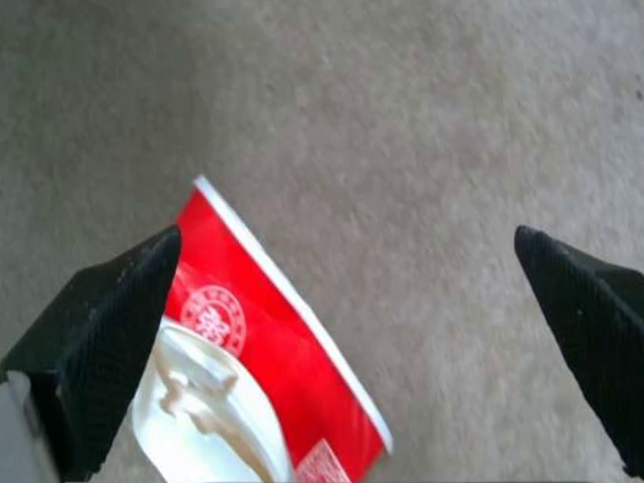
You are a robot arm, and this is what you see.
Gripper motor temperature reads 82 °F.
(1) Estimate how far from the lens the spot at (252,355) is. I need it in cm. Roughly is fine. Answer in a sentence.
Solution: The range from the camera to the spot at (252,355) is 21 cm.
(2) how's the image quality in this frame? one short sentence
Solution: The image is soft and somewhat blurry.
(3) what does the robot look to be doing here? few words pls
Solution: Picking up a packet
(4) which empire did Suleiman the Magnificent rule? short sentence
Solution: Suleiman the Magnificent ruled the Ottoman Empire.
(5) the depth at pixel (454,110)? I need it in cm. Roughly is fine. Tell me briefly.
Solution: Pixel (454,110) appears at a camera distance of 28 cm.
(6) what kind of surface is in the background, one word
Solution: Carpet
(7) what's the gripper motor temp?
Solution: The gripper motor temperature is 82 °F.
